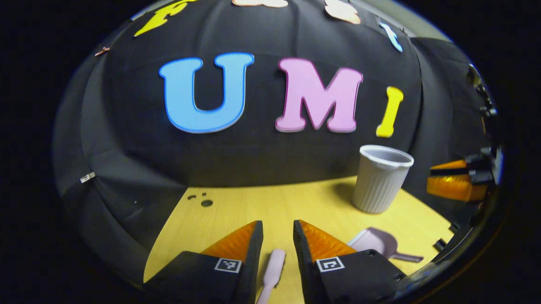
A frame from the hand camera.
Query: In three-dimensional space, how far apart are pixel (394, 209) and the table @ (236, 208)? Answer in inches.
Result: Around 26.3 in.
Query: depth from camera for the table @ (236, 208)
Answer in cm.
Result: Roughly 53.3 cm.
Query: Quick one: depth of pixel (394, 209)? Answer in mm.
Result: The depth is 431 mm.
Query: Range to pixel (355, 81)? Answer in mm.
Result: The depth is 447 mm.
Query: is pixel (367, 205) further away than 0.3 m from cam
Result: yes
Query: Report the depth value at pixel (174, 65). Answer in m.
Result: It's 0.333 m away.
